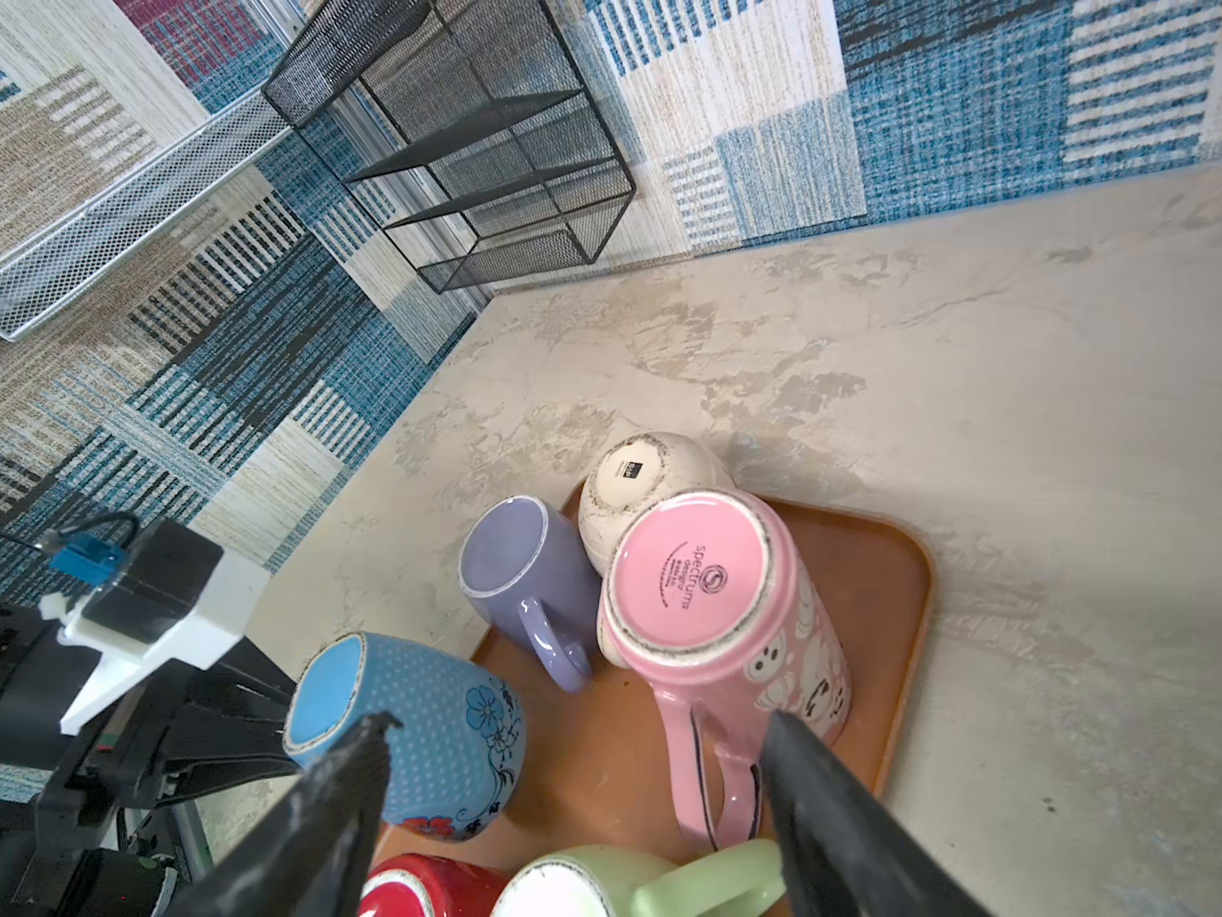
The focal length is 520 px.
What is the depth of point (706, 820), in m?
0.206
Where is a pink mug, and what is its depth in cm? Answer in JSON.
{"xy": [719, 628], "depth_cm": 19.2}
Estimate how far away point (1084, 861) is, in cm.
19.1
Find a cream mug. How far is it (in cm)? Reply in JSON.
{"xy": [597, 880], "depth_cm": 17.7}
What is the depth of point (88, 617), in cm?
17.9
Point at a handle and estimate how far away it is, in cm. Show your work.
Position in the image: (562, 654)
Endpoints: (518, 610), (587, 682)
Apparent size = sqrt((587 - 518)^2 + (682 - 610)^2) = 100 px
True size ≈ 5.7 cm
Distance from the camera = focal length * true size / apparent size = 520 * 5.7 / 100 = 29.6 cm
